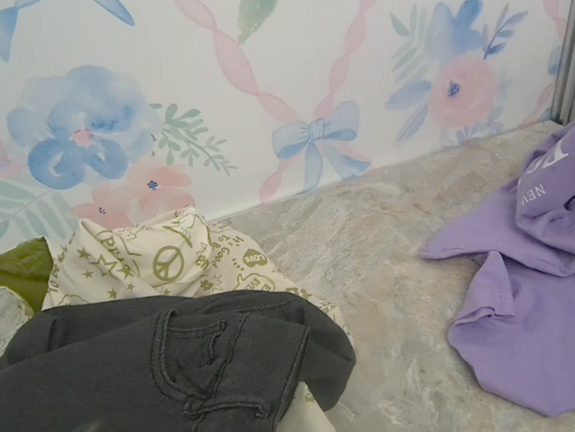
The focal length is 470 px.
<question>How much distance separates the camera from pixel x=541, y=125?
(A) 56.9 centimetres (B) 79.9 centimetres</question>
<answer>B</answer>
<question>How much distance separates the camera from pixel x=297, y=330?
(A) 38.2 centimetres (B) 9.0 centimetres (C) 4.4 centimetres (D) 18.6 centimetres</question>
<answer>A</answer>
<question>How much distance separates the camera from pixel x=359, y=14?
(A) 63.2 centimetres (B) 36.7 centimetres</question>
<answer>A</answer>
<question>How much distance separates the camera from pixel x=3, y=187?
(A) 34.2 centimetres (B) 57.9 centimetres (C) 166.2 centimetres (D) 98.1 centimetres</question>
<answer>B</answer>
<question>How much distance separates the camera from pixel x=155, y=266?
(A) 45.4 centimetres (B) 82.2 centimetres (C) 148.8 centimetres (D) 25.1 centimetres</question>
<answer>A</answer>
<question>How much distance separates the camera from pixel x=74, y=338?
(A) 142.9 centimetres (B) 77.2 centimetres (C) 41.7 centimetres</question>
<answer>C</answer>
